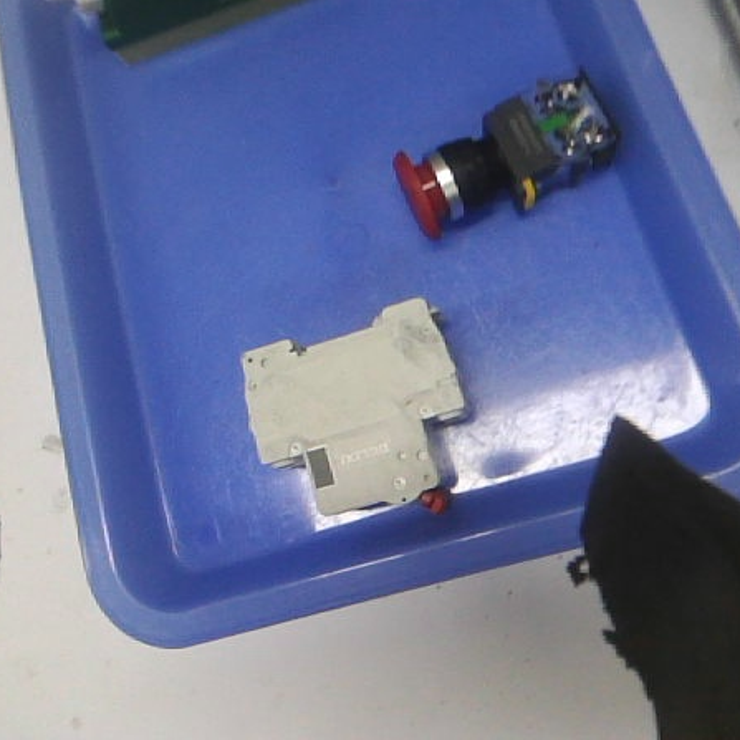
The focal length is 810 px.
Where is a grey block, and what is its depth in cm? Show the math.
Location: (356, 411)
Endpoints: (258, 452), (461, 387)
Size in the image = √((461 - 258)² + (452 - 387)²) = 213 px
Real size ≈ 7.6 cm
Depth = focal length · real size / size in the image = 810 · 7.6 / 213 = 28.9 cm
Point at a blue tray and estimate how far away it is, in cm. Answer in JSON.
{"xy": [184, 244], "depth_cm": 35.9}
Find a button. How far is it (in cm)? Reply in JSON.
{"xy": [505, 159], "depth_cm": 29.7}
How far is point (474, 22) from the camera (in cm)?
34.4
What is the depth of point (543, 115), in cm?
29.6
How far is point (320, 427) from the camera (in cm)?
28.7
